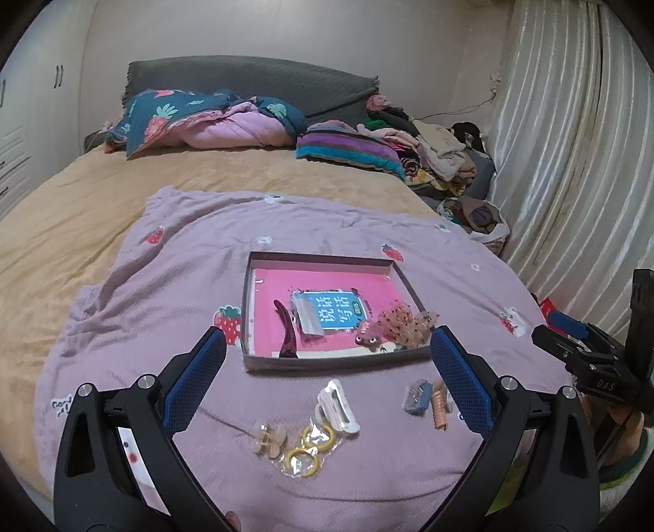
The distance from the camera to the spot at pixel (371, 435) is 26.0 cm.
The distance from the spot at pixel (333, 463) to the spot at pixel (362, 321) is 21.8 cm.
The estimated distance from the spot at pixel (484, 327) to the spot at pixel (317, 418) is 40.8 cm.
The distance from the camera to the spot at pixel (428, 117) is 208.3 cm.
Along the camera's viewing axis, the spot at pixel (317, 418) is 26.9 cm out.
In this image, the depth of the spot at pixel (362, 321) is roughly 38.3 cm.
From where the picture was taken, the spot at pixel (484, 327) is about 45.8 cm away.
